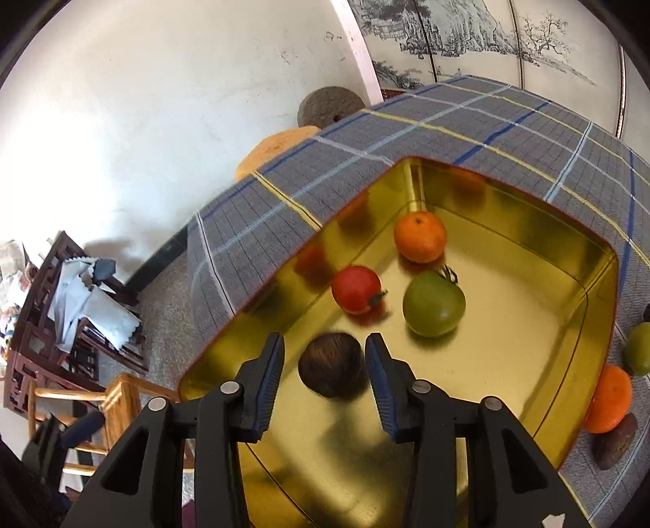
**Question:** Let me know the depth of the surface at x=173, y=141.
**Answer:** roughly 108.8 centimeters

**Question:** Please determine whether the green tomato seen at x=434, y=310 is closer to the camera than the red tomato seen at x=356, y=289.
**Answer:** yep

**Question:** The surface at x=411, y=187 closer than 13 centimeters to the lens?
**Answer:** nope

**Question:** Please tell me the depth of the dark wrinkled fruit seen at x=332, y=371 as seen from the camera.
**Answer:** roughly 12.2 centimeters

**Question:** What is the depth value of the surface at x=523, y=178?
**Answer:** roughly 17.7 centimeters

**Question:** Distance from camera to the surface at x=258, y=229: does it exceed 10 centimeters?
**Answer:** yep

